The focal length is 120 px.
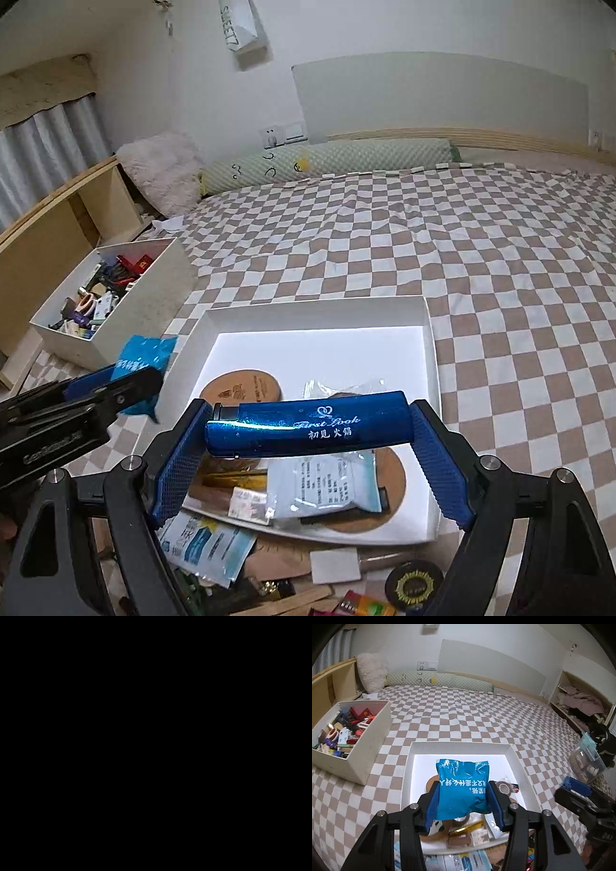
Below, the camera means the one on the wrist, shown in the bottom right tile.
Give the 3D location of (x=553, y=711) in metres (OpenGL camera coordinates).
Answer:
(1.093, 0.521, -1.023)

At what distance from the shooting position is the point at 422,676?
0.700m

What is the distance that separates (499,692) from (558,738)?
641 millimetres

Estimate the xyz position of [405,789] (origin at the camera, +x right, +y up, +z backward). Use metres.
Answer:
(-0.126, -0.077, -0.228)

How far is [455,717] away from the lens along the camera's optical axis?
0.487 m

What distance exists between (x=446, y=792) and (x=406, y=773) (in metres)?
0.180

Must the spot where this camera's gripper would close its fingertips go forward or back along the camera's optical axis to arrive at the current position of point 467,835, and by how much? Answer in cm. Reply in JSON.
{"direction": "forward", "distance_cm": 5.8}

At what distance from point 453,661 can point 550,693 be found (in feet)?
4.092

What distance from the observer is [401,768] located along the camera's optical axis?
293 mm

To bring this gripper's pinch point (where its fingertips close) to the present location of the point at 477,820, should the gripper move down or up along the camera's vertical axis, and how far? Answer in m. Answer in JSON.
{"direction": "down", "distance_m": 0.104}

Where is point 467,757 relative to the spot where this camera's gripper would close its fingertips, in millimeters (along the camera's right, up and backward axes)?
(16, 25, -231)

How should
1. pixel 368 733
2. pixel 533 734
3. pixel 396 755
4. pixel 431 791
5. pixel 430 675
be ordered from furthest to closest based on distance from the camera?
1. pixel 430 675
2. pixel 533 734
3. pixel 396 755
4. pixel 368 733
5. pixel 431 791

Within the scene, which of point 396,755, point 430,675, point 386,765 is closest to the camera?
point 386,765

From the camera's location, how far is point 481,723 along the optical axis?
506mm

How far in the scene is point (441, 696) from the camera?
2.109ft

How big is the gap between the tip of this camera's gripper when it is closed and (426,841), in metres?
0.154

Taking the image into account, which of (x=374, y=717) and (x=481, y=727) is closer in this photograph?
(x=374, y=717)

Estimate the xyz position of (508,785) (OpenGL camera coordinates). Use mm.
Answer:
(115, -78, -269)

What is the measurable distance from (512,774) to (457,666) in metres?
0.935

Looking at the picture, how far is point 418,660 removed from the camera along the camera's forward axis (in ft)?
2.198

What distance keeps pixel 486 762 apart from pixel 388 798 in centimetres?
24.7

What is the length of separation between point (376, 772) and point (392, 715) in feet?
0.951

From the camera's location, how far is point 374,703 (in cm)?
30.4

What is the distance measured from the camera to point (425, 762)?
1.055 feet

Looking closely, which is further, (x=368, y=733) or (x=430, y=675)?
(x=430, y=675)

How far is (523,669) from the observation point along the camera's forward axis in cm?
82.1

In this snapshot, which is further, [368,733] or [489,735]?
[489,735]
